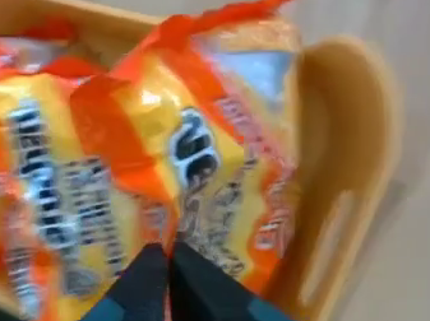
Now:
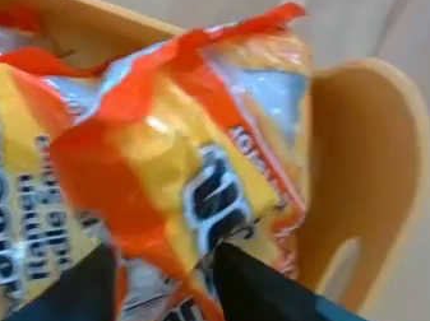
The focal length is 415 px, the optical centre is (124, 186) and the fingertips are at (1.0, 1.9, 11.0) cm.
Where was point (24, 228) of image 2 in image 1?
[74, 204]
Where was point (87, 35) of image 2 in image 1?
[111, 37]
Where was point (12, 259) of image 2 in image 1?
[66, 229]
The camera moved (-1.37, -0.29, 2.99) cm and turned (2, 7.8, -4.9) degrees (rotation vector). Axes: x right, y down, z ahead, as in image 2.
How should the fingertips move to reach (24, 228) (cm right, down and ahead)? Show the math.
In image 1: (74, 204)
Lens distortion: small
With the camera's turn undone = (74, 204) rotated by (-2, -7.8, 4.9) degrees = (13, 212)
Parallax in y = 212 − 228 = -16 px
Pixels from centre = 212 − 186 = 26 px
Depth = (focal length × move down − pixels from centre × move ahead) / parallax = (415 × (-0.29) − 26 × 2.99) / (-16) = (-120.35 − 77.74) / (-16) = -198.09 / (-16) = 12.4 cm
Right of the camera = (x − centre x) × depth / focal length = (24 − 124) × 12.4 / 415 = -3.0 cm
Down from the camera = (y − centre y) × depth / focal length = (228 − 186) × 12.4 / 415 = 1.3 cm
From the fingertips = (right, down, depth) − fingertips = (-3.0, 1.3, 12.4) − (1.0, 1.9, 11.0) = (-4.0, -0.6, 1.4) cm
Between the fingers? no
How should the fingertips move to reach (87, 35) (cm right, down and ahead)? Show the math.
In image 1: (111, 37)
Lens distortion: small
With the camera's turn undone = (111, 37) rotated by (-2, -7.8, 4.9) degrees = (67, 49)
Parallax in x = 67 − 87 = -20 px
Pixels from centre = 67 − 124 = -57 px
Depth = (focal length × move right − pixels from centre × move ahead) / parallax = (415 × (-1.37) − (-57) × 2.99) / (-20) = (-568.55 − (-170.43)) / (-20) = -398.12 / (-20) = 19.9 cm
Right of the camera = (x − centre x) × depth / focal length = (87 − 124) × 19.9 / 415 = -1.8 cm
Down from the camera = (y − centre y) × depth / focal length = (35 − 186) × 19.9 / 415 = -7.2 cm
From the fingertips = (right, down, depth) − fingertips = (-1.8, -7.2, 19.9) − (1.0, 1.9, 11.0) = (-2.8, -9.1, 8.9) cm
Between the fingers? no
